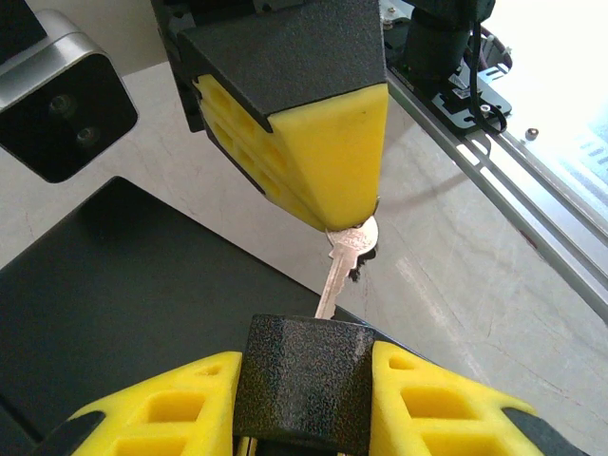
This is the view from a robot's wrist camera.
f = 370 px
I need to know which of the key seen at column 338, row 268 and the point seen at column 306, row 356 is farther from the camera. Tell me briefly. The key is further away.
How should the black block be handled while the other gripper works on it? Grip it firmly from both sides and keep it steady
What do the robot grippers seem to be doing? Putting a key into, or taking it out of, a black block
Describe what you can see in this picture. Yellow and black gripper fingers reach in from the bottom edge, with a black block between them, and another yellow and black gripper comes down from above. A metal key is held between the upper gripper and the block. Behind them are a large flat black surface, a pale marbled tabletop and a metal rail on the right.
